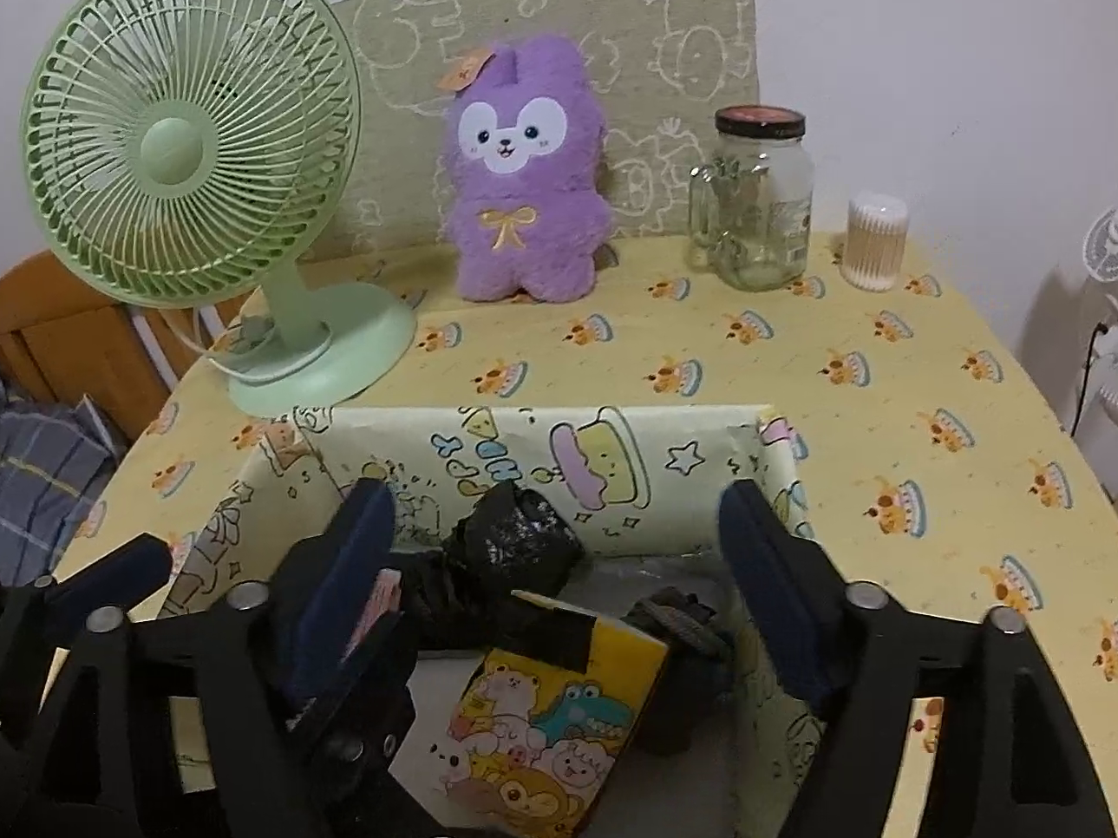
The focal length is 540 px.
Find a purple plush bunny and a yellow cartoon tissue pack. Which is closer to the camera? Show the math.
Purple plush bunny: pixel (527, 221), depth ≈ 40.2 cm
Yellow cartoon tissue pack: pixel (542, 723), depth ≈ 12.3 cm
Compare the depths: 12.3 < 40.2
Closer to the camera: yellow cartoon tissue pack
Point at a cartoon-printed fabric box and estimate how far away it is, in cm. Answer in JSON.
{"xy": [638, 480], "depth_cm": 18.7}
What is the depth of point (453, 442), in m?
0.190
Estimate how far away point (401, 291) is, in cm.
48.5
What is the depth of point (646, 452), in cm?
18.0
